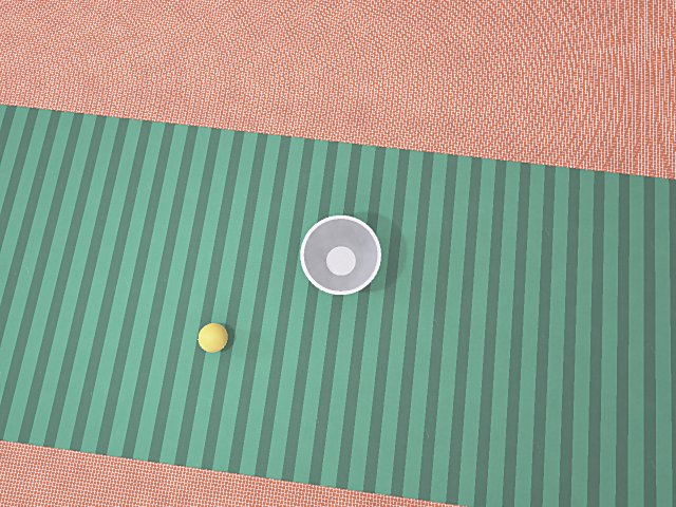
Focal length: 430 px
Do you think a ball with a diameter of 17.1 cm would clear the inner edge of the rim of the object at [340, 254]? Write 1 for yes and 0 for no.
0

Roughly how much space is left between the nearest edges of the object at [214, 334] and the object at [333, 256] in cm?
14.1 cm

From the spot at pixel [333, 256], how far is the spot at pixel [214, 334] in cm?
20.0 cm

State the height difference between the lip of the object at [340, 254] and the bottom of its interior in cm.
5.3 cm

